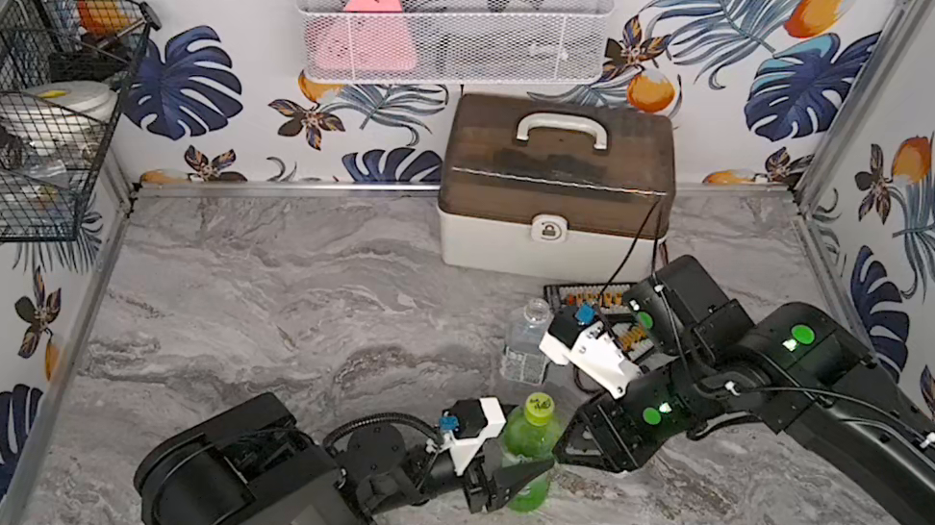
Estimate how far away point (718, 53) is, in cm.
106.6
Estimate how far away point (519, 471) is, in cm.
75.7
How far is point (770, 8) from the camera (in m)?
1.010
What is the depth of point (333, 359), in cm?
103.2
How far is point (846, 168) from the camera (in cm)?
117.6
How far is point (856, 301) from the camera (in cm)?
114.6
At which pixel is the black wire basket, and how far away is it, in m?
(10, 136), 0.841 m
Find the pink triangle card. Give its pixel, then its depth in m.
(372, 34), 0.920 m
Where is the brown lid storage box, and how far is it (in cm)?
(527, 187), 96.8 cm
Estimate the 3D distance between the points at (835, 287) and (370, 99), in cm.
81.4
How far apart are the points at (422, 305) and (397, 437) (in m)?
0.400
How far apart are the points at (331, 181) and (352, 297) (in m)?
0.278
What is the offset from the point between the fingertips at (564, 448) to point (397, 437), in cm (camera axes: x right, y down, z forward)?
-16.3, -0.9, 0.5
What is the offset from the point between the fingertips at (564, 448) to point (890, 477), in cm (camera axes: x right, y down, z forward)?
16.0, -4.3, -24.8
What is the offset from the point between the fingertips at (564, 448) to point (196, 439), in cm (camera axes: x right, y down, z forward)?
-30.5, -4.9, -17.1
